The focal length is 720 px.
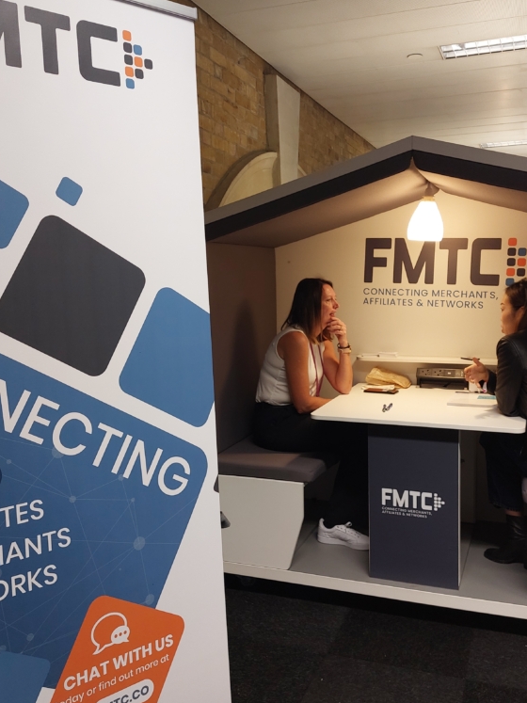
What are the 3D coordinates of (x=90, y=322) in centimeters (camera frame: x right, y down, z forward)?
(-39, -7, 161)

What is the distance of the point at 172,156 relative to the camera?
1.70 meters

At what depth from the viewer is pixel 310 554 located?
3.45 meters

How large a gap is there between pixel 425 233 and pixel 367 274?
28.2 inches

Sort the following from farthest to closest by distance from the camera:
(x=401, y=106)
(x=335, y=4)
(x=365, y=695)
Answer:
(x=401, y=106), (x=335, y=4), (x=365, y=695)

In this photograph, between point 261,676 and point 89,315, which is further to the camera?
point 261,676

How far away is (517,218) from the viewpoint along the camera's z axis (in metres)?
3.89

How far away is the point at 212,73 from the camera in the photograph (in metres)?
4.92

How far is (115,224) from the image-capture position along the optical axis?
63.8 inches

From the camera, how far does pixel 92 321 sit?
1.61 m

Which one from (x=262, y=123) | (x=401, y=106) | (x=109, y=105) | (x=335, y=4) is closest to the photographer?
(x=109, y=105)

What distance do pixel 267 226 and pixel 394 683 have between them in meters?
2.10

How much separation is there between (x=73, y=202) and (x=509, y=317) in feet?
7.41

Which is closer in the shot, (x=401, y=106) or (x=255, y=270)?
(x=255, y=270)

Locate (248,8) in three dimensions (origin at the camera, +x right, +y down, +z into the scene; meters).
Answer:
(-0.10, -2.31, 4.80)

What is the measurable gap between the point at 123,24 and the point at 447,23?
4.21 m

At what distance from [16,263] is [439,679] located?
7.09 ft

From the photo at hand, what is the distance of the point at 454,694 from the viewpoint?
2577mm

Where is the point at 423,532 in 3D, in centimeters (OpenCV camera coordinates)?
(69, 78, 312)

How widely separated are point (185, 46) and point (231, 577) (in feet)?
8.39

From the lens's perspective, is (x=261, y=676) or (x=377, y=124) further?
(x=377, y=124)

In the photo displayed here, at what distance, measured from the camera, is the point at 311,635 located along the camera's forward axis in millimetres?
3002

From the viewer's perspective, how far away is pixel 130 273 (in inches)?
65.2
